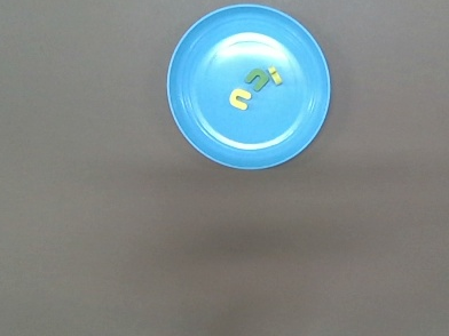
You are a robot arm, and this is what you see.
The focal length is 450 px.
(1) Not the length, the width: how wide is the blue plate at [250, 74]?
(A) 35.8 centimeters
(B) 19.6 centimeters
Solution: (B)
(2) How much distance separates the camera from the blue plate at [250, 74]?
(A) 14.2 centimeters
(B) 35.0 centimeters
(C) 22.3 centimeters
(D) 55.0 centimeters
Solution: (D)
